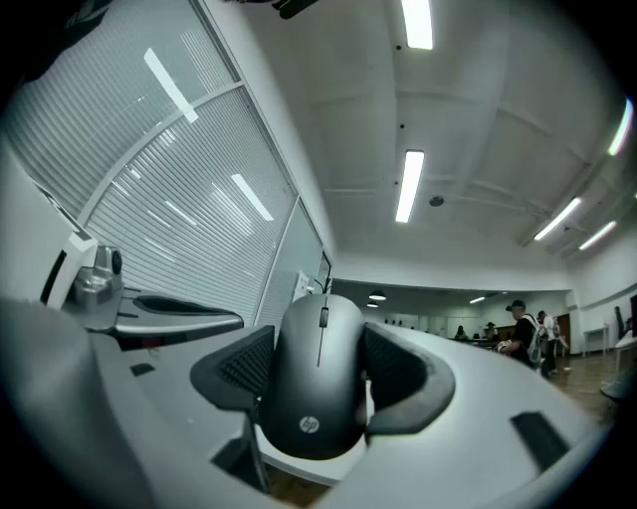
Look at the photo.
Query: What's the distance from my viewpoint to pixel (441, 278), in centimeters? Tell me briefly.
Result: Roughly 251 cm.
Query: How far is the dark grey mouse at pixel (318, 383) from me, looking through this camera, in centimeters? Tell me briefly.
Result: Around 7 cm.
Query: What's the camera depth reading for pixel (328, 166), in centimeters? Tell me briefly.
Result: About 233 cm from the camera.
Query: Could you estimate how far pixel (399, 246) is from the camera, in centimeters? Answer in a sentence.
Result: The depth is 308 cm.
Query: Say how far pixel (399, 246) is from the dark grey mouse at pixel (318, 383). [centimeters] Tell me briefly.
Result: About 351 cm apart.
Query: quick check: pixel (268, 184) or pixel (323, 247) closer to cam? Tell me briefly.
Result: Closer: pixel (268, 184)
